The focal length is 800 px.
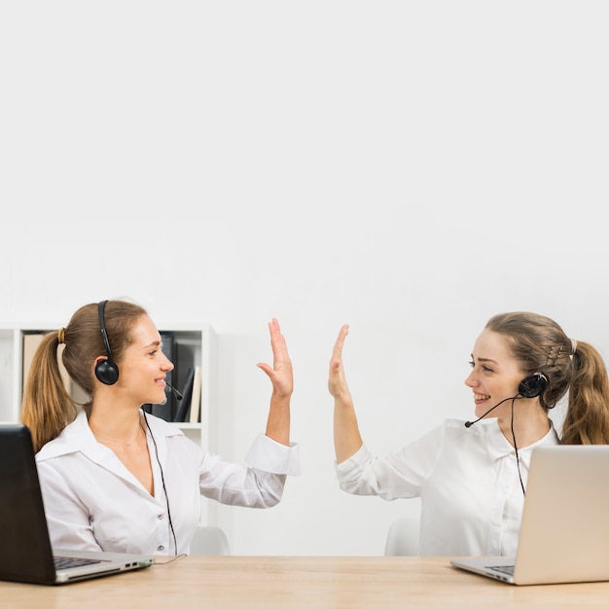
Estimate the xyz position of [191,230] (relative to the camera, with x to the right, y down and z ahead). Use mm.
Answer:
(-555, -364, 3900)

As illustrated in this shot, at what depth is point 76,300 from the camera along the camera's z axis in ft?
12.8

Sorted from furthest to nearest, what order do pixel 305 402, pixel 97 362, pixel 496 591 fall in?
pixel 305 402
pixel 97 362
pixel 496 591

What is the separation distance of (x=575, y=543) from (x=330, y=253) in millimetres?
2492

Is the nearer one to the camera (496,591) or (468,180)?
(496,591)

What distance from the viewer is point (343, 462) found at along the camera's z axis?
8.05ft

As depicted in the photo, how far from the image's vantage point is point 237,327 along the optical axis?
3.84m

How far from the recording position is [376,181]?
3.88 metres

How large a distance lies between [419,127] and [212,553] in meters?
2.28

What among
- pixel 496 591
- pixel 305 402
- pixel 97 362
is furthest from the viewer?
pixel 305 402

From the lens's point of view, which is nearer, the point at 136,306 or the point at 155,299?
the point at 136,306

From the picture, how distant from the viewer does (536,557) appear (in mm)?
1483

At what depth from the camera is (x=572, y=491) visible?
147 centimetres

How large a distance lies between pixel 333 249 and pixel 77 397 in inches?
54.2

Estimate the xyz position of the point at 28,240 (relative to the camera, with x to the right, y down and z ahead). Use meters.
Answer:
(-1.37, -0.32, 3.95)

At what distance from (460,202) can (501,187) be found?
212mm

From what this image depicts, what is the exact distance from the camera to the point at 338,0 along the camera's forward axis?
3.91m

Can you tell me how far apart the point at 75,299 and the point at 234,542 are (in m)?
1.40

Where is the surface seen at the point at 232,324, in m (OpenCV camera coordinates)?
(-0.34, 0.10, 3.84)

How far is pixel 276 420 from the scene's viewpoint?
2.29 metres

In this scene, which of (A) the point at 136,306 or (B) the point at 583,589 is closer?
(B) the point at 583,589

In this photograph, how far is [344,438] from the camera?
2.46 meters

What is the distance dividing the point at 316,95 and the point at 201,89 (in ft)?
1.87
